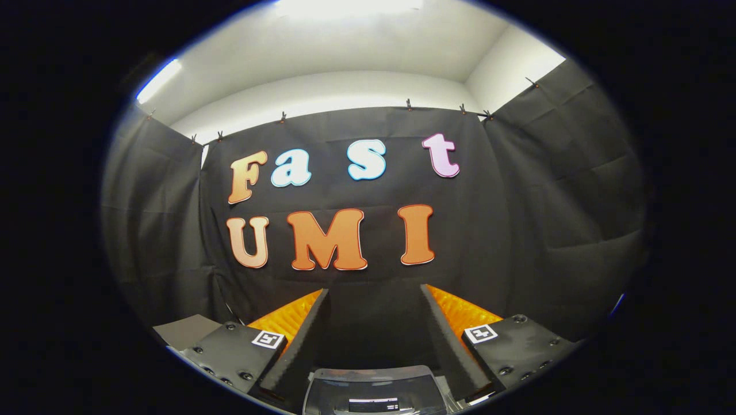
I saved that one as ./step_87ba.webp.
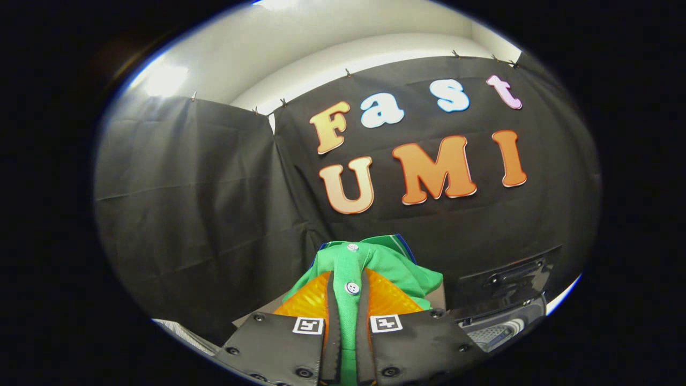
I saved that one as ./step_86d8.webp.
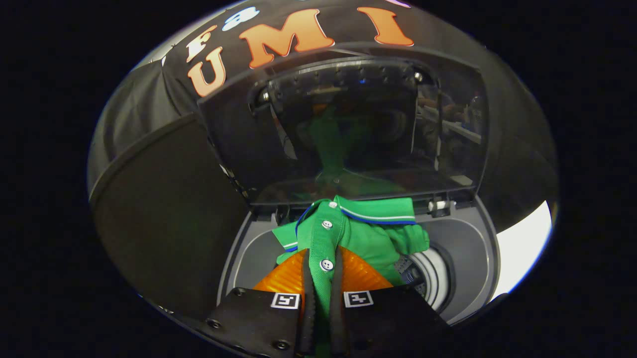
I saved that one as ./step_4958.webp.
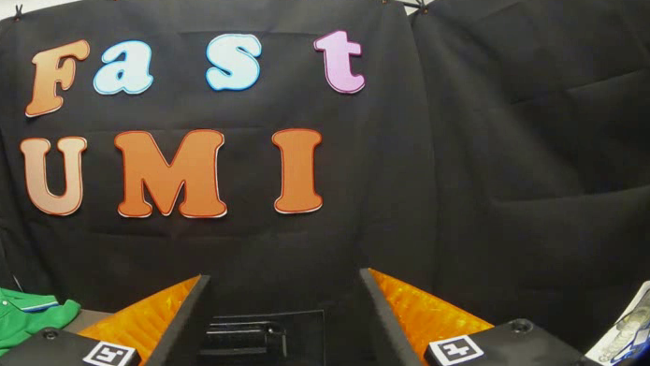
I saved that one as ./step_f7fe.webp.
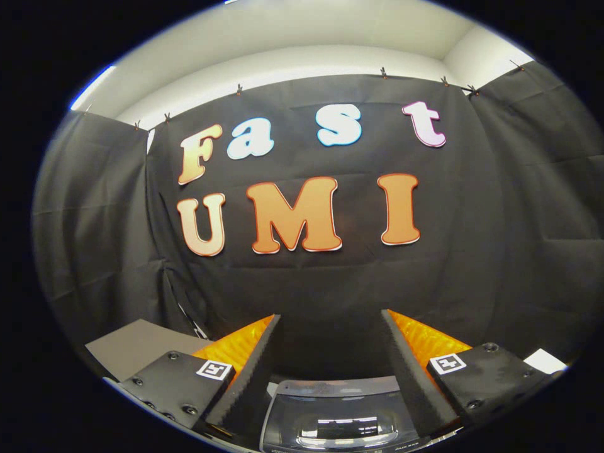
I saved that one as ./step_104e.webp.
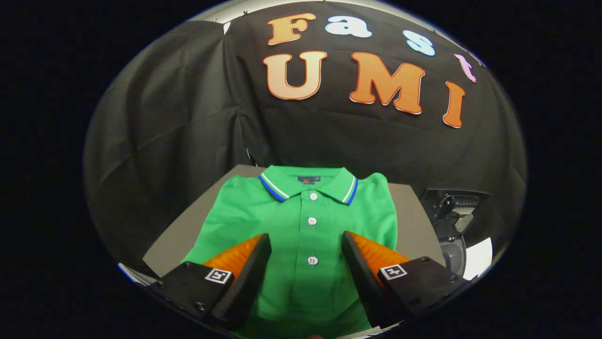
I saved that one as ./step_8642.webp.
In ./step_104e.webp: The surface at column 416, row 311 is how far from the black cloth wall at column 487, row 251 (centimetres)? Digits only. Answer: 48.0
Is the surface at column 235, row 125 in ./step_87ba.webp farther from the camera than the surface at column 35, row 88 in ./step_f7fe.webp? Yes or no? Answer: Yes
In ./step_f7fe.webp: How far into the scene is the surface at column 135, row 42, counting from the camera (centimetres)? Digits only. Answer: 96.6
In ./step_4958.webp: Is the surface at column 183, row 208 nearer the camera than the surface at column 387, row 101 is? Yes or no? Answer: No
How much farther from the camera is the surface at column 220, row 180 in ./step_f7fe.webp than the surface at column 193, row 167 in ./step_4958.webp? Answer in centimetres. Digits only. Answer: 75.8
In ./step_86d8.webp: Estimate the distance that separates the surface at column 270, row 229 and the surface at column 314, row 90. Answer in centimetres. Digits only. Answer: 130.7
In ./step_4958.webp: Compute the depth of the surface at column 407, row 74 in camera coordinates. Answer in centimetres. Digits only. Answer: 12.3
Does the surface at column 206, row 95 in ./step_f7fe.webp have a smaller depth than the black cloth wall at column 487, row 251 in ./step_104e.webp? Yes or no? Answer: No
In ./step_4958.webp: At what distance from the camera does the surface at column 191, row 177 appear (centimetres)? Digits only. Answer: 22.6
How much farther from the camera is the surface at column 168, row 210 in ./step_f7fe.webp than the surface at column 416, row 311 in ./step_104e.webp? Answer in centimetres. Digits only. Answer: 17.0
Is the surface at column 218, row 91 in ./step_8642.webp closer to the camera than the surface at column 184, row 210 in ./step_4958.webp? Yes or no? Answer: No
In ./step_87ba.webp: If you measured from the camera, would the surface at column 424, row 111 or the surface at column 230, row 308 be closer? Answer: surface at column 230, row 308
